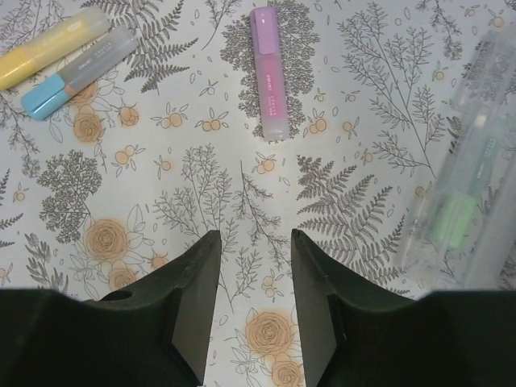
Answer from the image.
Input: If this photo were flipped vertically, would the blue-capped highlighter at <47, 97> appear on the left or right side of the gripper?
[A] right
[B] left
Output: [B] left
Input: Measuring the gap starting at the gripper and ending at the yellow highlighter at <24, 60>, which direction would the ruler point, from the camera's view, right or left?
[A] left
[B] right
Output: [A] left
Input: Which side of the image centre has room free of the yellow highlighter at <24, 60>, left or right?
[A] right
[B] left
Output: [A] right
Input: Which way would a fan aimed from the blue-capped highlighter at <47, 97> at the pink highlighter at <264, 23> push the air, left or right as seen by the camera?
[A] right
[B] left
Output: [A] right
